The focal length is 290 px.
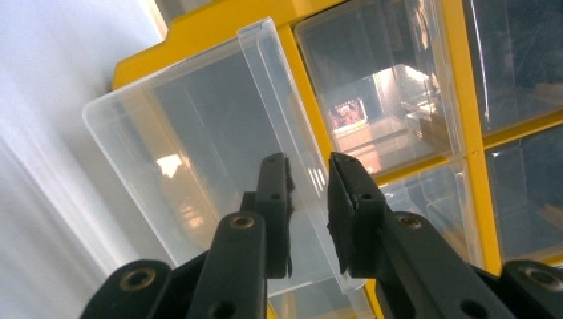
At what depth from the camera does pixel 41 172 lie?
117mm

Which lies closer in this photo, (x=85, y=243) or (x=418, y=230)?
(x=418, y=230)

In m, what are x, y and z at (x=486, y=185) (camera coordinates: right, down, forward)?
(0.144, 0.018, 0.200)

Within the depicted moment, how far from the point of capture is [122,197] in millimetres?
152

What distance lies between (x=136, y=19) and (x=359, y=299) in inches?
11.92

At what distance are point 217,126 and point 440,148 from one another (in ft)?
0.514

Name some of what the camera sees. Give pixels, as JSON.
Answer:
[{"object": "clear plastic drawer", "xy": [199, 166]}]

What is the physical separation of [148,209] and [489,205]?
0.227 m

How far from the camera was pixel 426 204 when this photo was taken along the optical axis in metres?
0.219

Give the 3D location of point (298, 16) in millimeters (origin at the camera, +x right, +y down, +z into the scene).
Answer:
(9, -79, 160)

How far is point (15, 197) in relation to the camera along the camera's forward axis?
0.105m

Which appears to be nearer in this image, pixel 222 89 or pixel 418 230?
pixel 418 230

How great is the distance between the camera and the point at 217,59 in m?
0.123

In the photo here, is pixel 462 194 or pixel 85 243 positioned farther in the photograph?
pixel 462 194

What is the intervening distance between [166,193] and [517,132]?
0.737 ft

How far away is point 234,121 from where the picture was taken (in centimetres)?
13.3

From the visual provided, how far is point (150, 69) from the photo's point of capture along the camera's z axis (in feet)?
0.554

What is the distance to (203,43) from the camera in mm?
163
